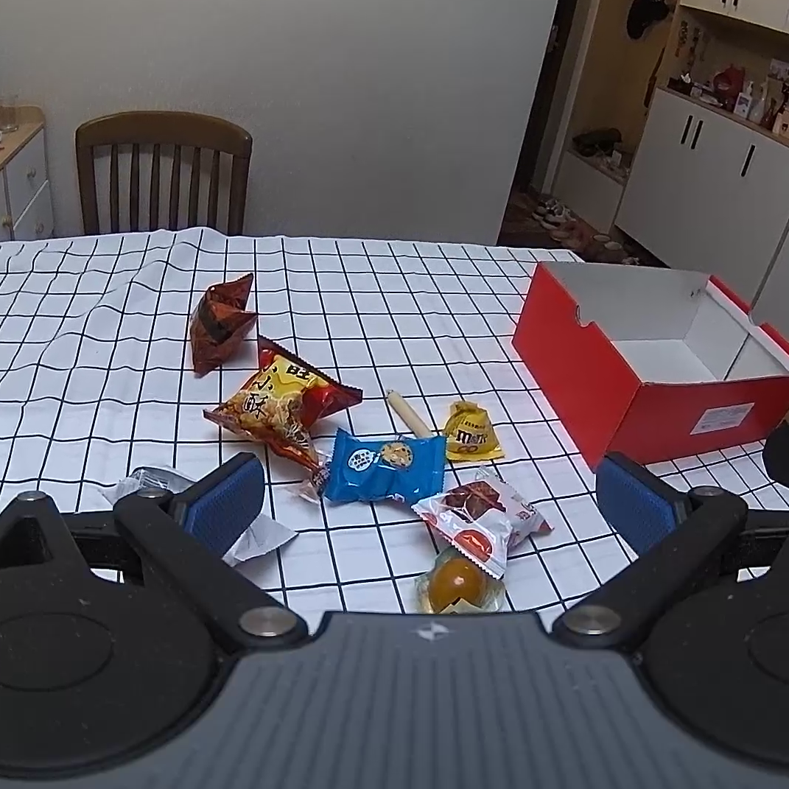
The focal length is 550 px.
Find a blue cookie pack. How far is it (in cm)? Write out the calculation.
Position in the image: (406, 468)
Endpoints: (329, 465), (443, 472)
Apparent span = sqrt((443 - 329)^2 + (472 - 465)^2) = 114 px
True span: about 8.8 cm
Depth = focal length * true span / apparent span = 550 * 8.8 / 114 = 42.5 cm
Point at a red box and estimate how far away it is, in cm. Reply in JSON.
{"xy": [688, 386], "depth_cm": 43.4}
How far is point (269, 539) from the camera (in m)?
0.35
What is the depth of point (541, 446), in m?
0.50
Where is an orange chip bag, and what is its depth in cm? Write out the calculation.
Position in the image: (287, 395)
Endpoints: (263, 442), (306, 363)
Apparent span = sqrt((306 - 263)^2 + (442 - 363)^2) = 90 px
True span: about 7.2 cm
Depth = focal length * true span / apparent span = 550 * 7.2 / 90 = 44.0 cm
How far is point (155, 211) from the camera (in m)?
1.22
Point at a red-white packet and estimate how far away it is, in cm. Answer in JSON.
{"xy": [483, 516], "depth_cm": 36.8}
